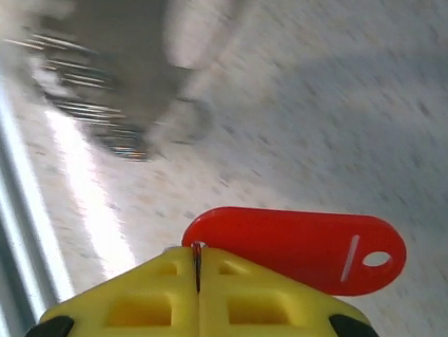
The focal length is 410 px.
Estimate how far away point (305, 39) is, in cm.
20.1
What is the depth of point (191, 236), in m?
0.089
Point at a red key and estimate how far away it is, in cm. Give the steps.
Position in the image: (341, 255)
Opposite edges: (182, 244), (405, 259)
Size in the image = √((405 − 182)² + (259 − 244)²) = 224 px
Physical size ≈ 4.8 cm
Depth = focal length × physical size / size in the image = 410 × 4.8 / 224 = 8.8 cm
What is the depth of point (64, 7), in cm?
21.8
